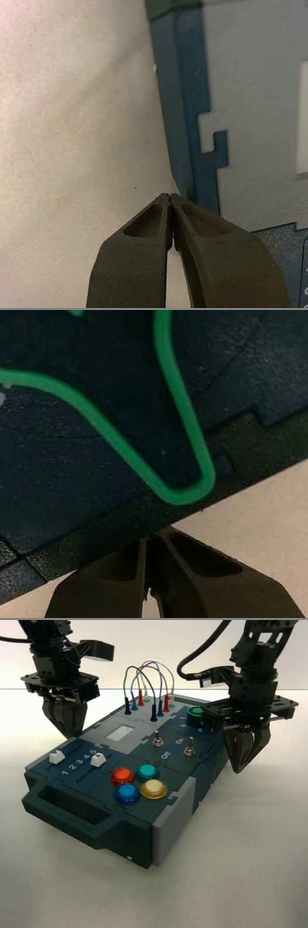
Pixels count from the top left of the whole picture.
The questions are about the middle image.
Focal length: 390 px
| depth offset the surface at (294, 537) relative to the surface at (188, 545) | 83 mm |
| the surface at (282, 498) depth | 183 mm |
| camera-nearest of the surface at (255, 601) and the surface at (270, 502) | The surface at (255, 601) |
